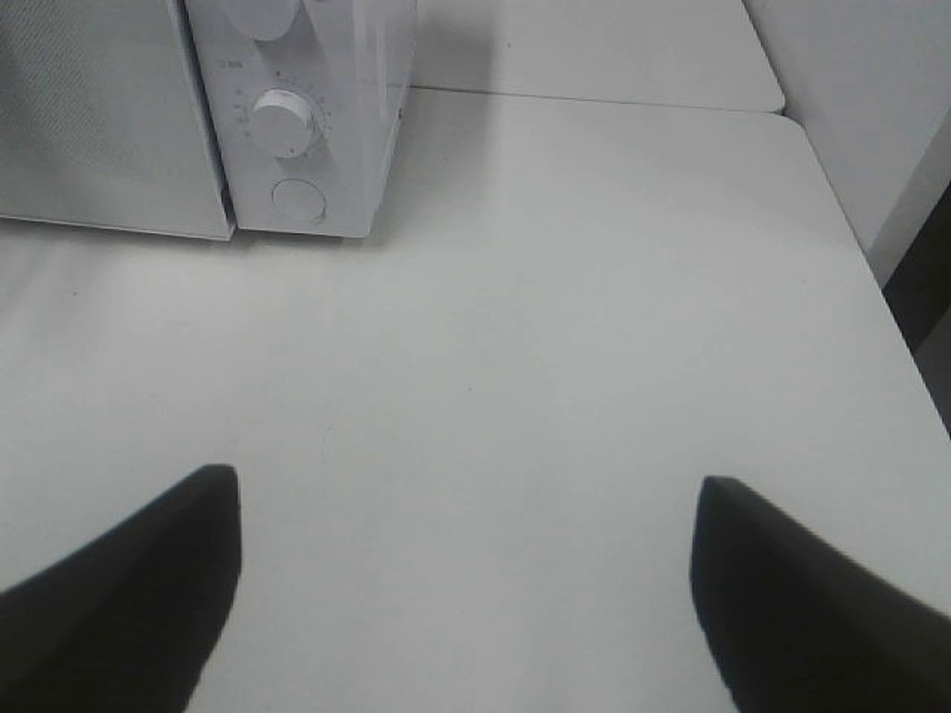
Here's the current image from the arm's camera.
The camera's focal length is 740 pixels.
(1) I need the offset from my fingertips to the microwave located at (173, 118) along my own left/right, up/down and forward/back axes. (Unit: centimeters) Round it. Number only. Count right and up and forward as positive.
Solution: (-18, 3, 38)
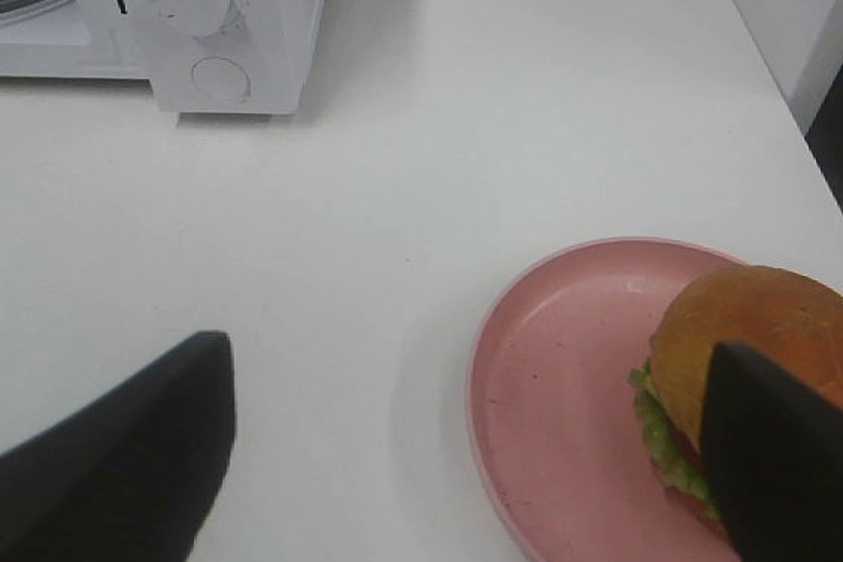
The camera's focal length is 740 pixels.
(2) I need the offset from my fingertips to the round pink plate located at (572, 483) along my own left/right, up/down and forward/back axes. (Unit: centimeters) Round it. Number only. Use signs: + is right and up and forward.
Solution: (5, -17, 17)
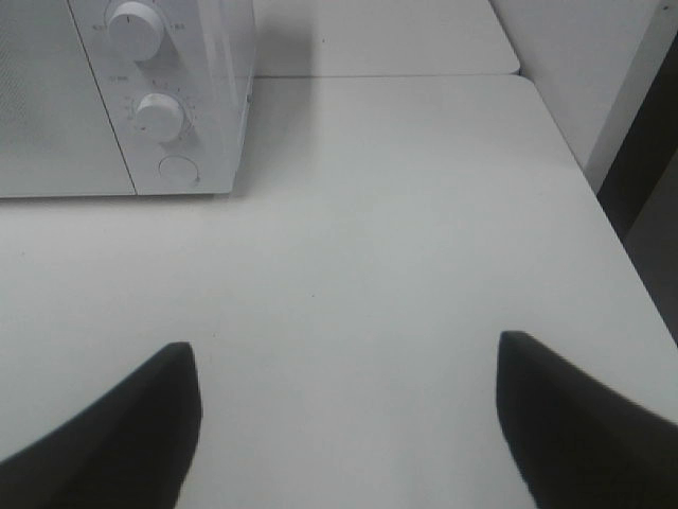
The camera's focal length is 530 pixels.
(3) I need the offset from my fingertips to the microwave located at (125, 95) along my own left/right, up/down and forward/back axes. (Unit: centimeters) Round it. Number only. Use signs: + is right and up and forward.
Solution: (-17, 2, 36)
